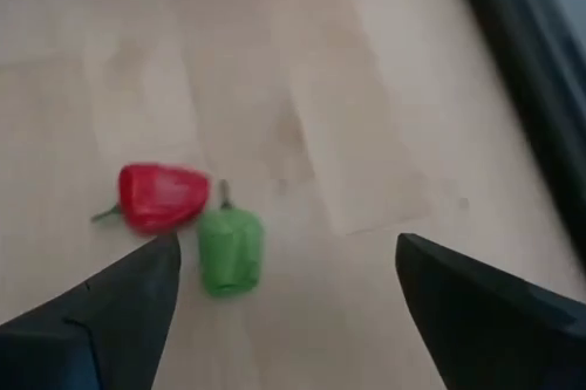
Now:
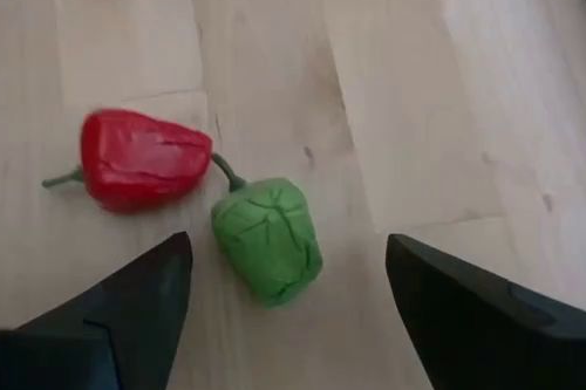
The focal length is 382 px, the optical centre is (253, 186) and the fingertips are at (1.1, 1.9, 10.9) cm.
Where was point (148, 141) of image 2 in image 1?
[166, 184]
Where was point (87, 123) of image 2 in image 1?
[122, 174]
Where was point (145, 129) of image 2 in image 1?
[164, 176]
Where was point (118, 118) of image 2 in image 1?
[144, 170]
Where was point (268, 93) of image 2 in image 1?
[247, 139]
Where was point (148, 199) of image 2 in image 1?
[167, 223]
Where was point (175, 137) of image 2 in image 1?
[184, 179]
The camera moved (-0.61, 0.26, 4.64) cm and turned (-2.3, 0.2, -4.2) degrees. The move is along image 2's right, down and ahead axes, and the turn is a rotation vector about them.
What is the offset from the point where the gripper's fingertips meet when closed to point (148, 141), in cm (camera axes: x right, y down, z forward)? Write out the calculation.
In image 1: (166, 184)
Lens distortion: small
With the camera's turn undone = (166, 184) rotated by (2.3, -0.2, 4.2) degrees = (165, 162)
Disparity in y = 162 - 141 = 21 px
Pixels from centre = 162 - 186 = -24 px
Depth = (focal length * move down - pixels from centre * move ahead) / disparity = (382 * 0.26 - (-24) * 4.64) / 21 = (99.32 - (-111.36)) / 21 = 210.68 / 21 = 10.0 cm
Right of the camera = (x - centre x) * depth / focal length = (148 - 253) * 10.0 / 382 = -2.7 cm
Down from the camera = (y - centre y) * depth / focal length = (141 - 186) * 10.0 / 382 = -1.2 cm
Offset = (right, down, depth) - fingertips = (-2.7, -1.2, 10.0) - (1.1, 1.9, 10.9) = (-3.8, -3.1, -0.9) cm
Is that point where the fingertips would close? no
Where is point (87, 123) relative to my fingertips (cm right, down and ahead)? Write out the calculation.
In image 1: (122, 174)
Lens distortion: small
With the camera's turn undone = (122, 174) rotated by (2.3, -0.2, 4.2) degrees = (122, 149)
Disparity in x = 122 - 87 = 35 px
Pixels from centre = 122 - 253 = -131 px
Depth = (focal length * move right - pixels from centre * move ahead) / disparity = (382 * (-0.61) - (-131) * 4.64) / 35 = (-233.02 - (-607.84)) / 35 = 374.82 / 35 = 10.7 cm
Right of the camera = (x - centre x) * depth / focal length = (87 - 253) * 10.7 / 382 = -4.6 cm
Down from the camera = (y - centre y) * depth / focal length = (123 - 186) * 10.7 / 382 = -1.8 cm
Offset = (right, down, depth) - fingertips = (-4.6, -1.8, 10.7) - (1.1, 1.9, 10.9) = (-5.7, -3.7, -0.2) cm
Is that point where the fingertips would close? no
